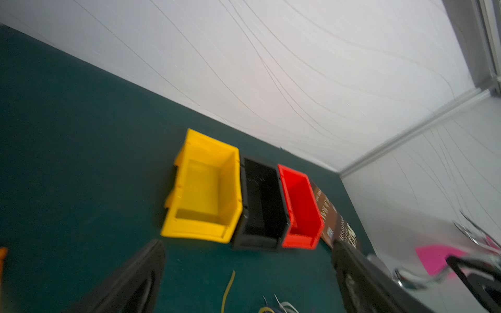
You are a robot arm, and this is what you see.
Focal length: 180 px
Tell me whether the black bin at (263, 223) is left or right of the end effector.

right

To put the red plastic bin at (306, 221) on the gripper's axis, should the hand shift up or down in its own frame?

down

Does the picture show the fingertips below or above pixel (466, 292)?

Above.

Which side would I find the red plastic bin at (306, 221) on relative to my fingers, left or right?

right

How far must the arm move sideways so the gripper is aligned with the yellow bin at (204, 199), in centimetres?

9.1 to the left

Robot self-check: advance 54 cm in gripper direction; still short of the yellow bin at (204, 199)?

No.

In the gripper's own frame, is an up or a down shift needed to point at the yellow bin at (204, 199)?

down

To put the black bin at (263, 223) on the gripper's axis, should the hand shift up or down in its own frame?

down

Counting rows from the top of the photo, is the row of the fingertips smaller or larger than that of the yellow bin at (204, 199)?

Larger.

